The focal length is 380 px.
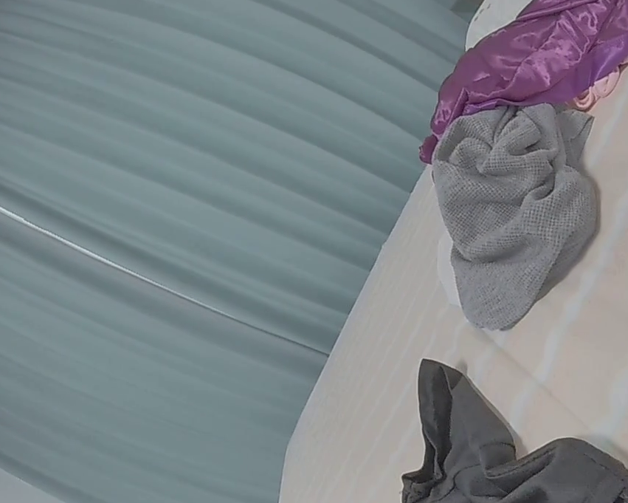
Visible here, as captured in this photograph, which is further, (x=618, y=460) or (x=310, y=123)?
(x=310, y=123)

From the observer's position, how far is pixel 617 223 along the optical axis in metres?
0.212

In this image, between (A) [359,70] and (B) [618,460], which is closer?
(B) [618,460]

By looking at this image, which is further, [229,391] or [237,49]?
[229,391]

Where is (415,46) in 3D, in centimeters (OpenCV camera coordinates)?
(34.1, -81.0, 142.0)

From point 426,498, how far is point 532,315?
183mm

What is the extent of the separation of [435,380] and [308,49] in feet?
4.760

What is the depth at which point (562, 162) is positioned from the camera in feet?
0.903

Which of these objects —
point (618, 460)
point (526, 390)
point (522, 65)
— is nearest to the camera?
point (618, 460)

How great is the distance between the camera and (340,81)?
1.470 m

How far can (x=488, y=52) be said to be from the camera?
0.378 meters

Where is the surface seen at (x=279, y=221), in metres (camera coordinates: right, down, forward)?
(-0.138, -0.120, 1.589)

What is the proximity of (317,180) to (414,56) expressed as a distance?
23.99 inches

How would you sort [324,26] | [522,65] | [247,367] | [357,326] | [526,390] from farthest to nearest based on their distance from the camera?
1. [247,367]
2. [324,26]
3. [357,326]
4. [522,65]
5. [526,390]

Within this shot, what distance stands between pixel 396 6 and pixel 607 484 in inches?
66.10

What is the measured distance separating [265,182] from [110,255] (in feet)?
2.460

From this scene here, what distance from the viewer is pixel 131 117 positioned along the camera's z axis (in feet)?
5.133

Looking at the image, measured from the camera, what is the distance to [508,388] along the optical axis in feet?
0.820

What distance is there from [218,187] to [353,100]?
0.611 metres

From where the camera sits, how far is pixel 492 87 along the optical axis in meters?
0.338

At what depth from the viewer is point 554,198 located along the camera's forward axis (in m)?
0.239

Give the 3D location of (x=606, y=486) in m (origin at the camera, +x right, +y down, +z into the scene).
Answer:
(0.129, 0.106, 0.117)

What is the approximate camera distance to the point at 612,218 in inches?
8.71
